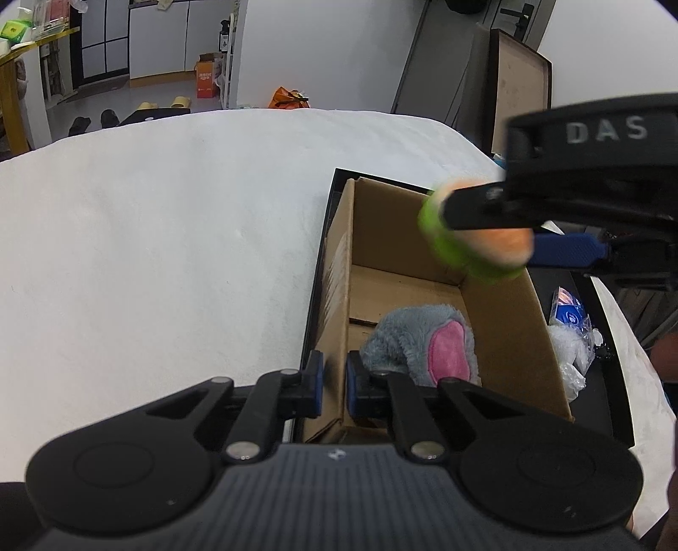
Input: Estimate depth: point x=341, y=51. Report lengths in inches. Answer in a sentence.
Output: From where the picture was taken, point x=341, y=51 is about 51.0 inches away.
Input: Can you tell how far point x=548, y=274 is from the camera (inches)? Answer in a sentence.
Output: The camera's distance to point x=548, y=274 comes out to 15.7 inches.
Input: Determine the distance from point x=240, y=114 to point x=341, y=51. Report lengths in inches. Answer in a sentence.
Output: Point x=240, y=114 and point x=341, y=51 are 45.0 inches apart.
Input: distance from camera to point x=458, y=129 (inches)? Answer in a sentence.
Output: Point x=458, y=129 appears at a camera distance of 31.4 inches.
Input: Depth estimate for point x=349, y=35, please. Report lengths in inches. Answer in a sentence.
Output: The camera sees point x=349, y=35 at a depth of 48.6 inches.
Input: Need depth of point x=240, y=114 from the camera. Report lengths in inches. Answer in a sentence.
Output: The photo places point x=240, y=114 at a depth of 21.8 inches.
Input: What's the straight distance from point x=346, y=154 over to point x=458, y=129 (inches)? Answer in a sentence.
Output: The distance from point x=346, y=154 to point x=458, y=129 is 19.9 inches.
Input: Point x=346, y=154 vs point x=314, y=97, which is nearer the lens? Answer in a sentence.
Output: Between point x=314, y=97 and point x=346, y=154, the nearer to the camera turns out to be point x=346, y=154.
